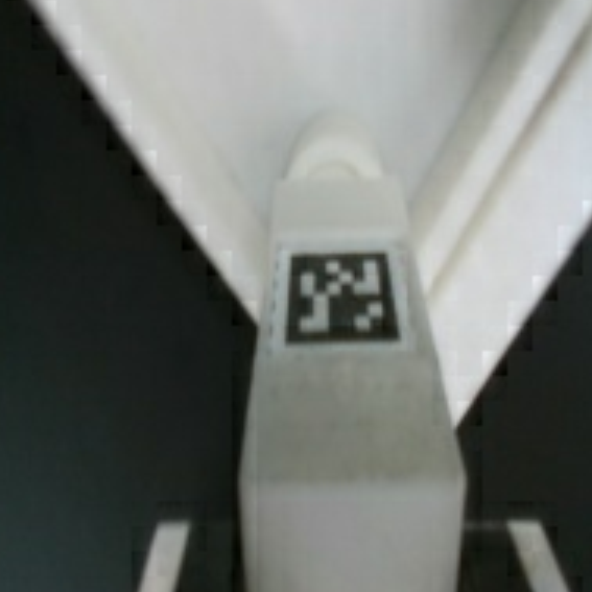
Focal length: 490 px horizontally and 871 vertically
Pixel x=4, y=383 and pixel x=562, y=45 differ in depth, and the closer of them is pixel x=562, y=45.
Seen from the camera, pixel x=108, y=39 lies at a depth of 13.8 cm.
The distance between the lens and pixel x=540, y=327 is 16.5 cm.
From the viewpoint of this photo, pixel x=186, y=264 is 17.4 cm away.
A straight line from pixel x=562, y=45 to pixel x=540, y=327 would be 6.1 cm long.
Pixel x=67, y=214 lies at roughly 17.4 cm from the camera.
